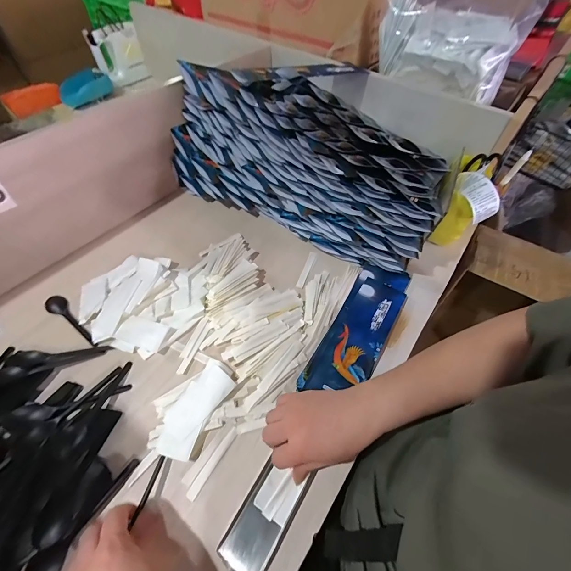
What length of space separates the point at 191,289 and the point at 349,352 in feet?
0.935

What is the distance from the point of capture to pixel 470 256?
77.5 cm

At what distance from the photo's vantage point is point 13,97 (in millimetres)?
1525

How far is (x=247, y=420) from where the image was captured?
1.343 feet

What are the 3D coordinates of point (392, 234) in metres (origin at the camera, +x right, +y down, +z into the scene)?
(0.172, -0.082, 0.484)

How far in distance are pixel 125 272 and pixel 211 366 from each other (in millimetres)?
252

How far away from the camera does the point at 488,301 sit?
0.937 meters

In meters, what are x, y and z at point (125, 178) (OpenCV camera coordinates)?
(-0.321, -0.214, 0.600)

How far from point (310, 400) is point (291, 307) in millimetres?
186

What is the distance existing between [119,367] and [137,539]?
20.8cm

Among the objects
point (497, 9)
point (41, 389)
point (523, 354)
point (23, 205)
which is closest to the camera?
point (523, 354)

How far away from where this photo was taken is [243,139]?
55.1cm

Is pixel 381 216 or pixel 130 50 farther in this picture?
pixel 130 50

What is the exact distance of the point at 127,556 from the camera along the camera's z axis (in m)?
0.270

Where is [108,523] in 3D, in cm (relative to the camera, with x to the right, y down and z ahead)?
(-17.3, 23.2, 29.3)

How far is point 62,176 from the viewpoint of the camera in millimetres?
532

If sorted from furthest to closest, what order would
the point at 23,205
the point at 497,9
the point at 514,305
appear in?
the point at 514,305 → the point at 497,9 → the point at 23,205

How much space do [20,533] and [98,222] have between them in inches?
19.63

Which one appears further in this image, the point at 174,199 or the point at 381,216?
the point at 174,199

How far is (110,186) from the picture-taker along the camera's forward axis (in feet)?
1.940

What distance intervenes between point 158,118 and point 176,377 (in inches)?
19.39

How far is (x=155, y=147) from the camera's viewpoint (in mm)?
607
